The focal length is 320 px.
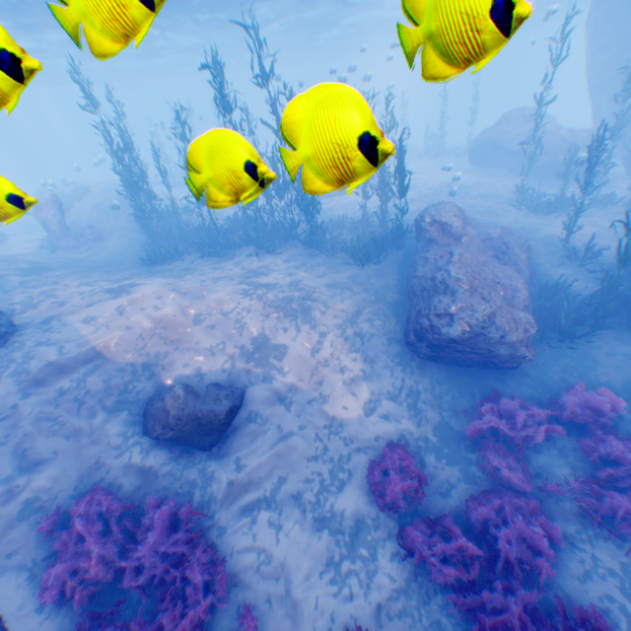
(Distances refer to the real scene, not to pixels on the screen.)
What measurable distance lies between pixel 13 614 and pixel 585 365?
44.4 ft

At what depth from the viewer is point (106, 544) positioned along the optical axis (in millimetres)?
5871

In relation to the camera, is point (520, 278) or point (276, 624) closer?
point (276, 624)

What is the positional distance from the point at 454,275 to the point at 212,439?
7.75m

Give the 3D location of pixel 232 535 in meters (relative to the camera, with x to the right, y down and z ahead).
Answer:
(-1.69, 4.48, 6.41)

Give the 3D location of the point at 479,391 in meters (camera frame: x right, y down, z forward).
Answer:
(4.53, 2.11, 8.71)

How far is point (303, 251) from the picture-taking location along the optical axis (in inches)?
563

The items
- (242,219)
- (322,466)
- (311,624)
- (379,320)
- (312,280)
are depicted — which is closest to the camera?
(311,624)

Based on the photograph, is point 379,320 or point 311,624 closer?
point 311,624

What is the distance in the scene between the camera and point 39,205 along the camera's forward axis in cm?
1847

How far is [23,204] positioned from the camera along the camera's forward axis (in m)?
2.68

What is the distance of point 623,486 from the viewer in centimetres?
633

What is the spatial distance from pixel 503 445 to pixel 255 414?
5.98 meters

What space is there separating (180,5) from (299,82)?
11631 millimetres

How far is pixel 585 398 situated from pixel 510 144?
19.6 m

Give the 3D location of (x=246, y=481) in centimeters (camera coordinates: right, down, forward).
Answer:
(-154, 374, 710)

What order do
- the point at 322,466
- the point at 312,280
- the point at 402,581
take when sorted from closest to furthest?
1. the point at 402,581
2. the point at 322,466
3. the point at 312,280

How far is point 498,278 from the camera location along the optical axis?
1030cm

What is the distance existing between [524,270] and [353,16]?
34560 millimetres

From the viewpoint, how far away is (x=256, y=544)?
628cm

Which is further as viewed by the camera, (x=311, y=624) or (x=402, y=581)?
(x=402, y=581)

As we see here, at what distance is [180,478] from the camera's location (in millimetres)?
7141

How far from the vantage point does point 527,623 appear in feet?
16.0
